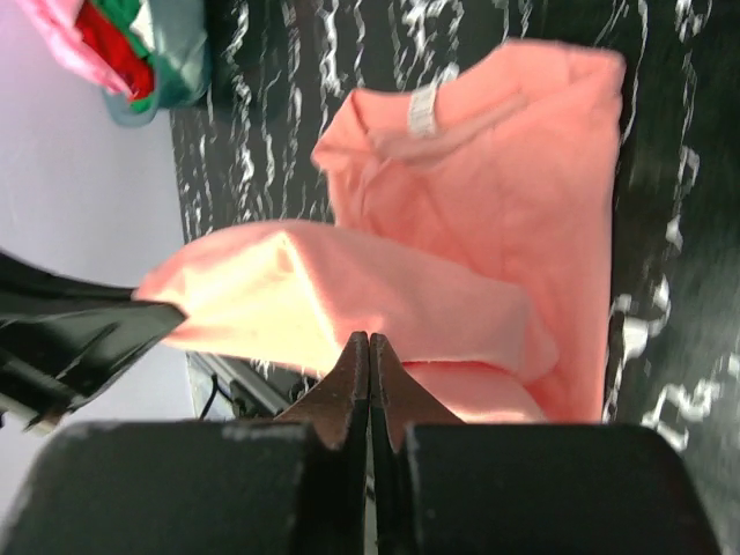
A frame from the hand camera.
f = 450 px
Question: If you measured straight from the spot at (383, 177) to the spot at (69, 340) with a ruler, what would you get? (in metres)
Answer: 0.231 meters

Question: From where this photo was taken, how far away is the spot at (666, 383)? (in metres)
Answer: 0.245 meters

Question: From this vantage point, how far off is the spot at (430, 415)? (in metres)
Answer: 0.080 meters

Question: Compute the norm of the vector from the spot at (666, 383) to the spot at (430, 415). (in metres)
Answer: 0.225 meters

